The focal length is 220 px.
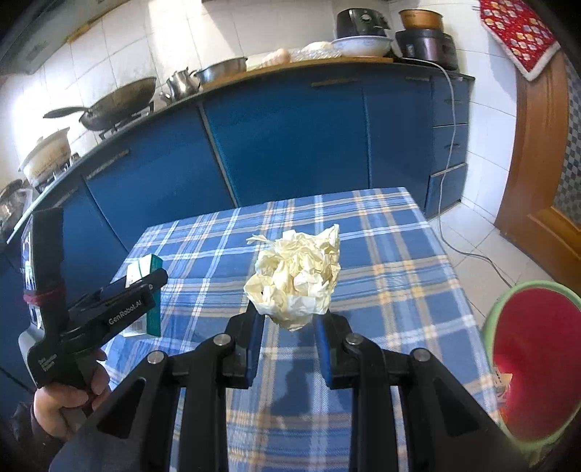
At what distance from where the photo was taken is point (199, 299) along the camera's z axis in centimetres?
26.7

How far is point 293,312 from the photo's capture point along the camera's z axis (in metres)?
0.10

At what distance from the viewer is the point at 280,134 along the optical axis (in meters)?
0.55

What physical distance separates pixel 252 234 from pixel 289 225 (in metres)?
0.06

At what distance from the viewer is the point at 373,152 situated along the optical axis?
0.69 m

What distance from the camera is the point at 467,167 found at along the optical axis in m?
0.93

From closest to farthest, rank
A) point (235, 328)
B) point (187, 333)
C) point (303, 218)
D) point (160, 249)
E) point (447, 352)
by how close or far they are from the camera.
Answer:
1. point (235, 328)
2. point (447, 352)
3. point (187, 333)
4. point (303, 218)
5. point (160, 249)

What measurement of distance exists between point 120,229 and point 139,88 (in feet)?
1.51

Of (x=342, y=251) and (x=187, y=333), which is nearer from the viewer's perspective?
(x=187, y=333)

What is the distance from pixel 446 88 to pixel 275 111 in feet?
2.64

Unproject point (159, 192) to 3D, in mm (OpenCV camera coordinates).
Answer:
(-346, -129, 519)

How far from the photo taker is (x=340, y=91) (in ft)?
1.73

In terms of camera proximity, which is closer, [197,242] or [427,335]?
[427,335]

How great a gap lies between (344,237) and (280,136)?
0.39 m

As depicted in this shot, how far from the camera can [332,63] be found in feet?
1.51

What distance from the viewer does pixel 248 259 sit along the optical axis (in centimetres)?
30.4

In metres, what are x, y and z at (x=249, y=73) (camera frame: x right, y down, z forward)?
(-0.094, -0.411, 0.430)

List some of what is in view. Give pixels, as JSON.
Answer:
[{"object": "bin", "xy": [490, 326]}]
